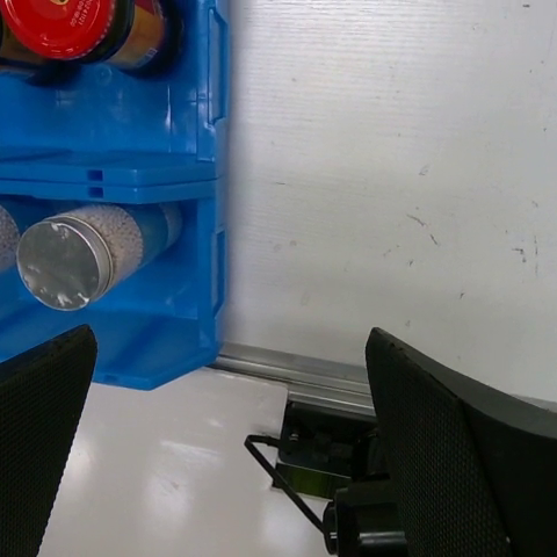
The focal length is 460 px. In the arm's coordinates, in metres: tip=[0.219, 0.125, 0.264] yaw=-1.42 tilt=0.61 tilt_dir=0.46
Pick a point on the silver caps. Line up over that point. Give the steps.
Silver caps: at (64, 265)
Going straight down, the gripper lands at: (305, 214)
Error right in the image ≈ -0.127 m
Error up in the image ≈ -0.010 m
Image right, in the arm's axes = (cos(yaw), sin(yaw)) = (cos(-1.42), sin(-1.42)) = (0.150, -0.989)
Image up, in the arm's axes = (-sin(yaw), cos(yaw)) = (0.989, 0.150)
Move = error right × image right + error up × image up = -0.127 × (0.150, -0.989) + (-0.010) × (0.989, 0.150) = (-0.029, 0.124) m
New position = tip + move = (0.219, 0.125) + (-0.029, 0.124) = (0.190, 0.249) m
Distance to move = √((-0.029)² + 0.124²) = 0.127 m
Lined up before the move (within 0.02 m)? 0.127 ≥ 0.02, so no
